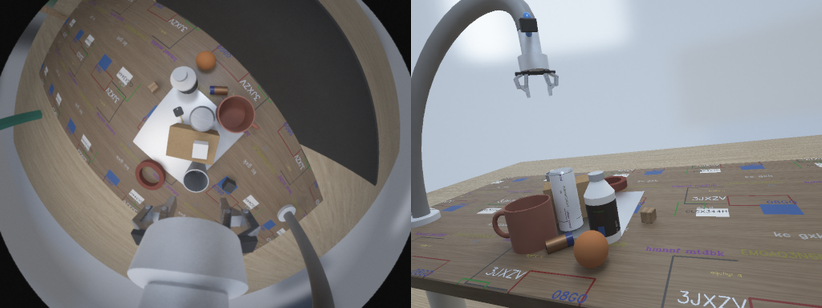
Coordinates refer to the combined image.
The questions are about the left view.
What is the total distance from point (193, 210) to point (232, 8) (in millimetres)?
890

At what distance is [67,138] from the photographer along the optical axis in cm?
105.2

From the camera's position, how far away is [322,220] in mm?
1402

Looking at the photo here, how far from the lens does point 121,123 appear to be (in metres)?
0.399

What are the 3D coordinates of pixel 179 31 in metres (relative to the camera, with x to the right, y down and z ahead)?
(-0.082, -0.387, 0.303)

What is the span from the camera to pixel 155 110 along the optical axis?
38.7cm

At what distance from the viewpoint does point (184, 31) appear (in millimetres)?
304

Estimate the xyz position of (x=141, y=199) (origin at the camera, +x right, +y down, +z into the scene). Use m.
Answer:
(-0.259, 0.182, 0.493)

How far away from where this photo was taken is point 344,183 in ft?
3.934

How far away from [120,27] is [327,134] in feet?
3.516

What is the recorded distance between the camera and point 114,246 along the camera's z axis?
5.447 feet

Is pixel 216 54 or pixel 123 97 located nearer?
pixel 216 54

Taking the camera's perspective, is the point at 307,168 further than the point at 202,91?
Yes

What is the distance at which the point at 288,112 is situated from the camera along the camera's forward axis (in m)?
0.781

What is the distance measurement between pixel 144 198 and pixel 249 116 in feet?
1.571

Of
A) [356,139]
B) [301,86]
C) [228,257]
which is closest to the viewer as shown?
[228,257]

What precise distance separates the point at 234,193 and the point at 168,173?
244mm
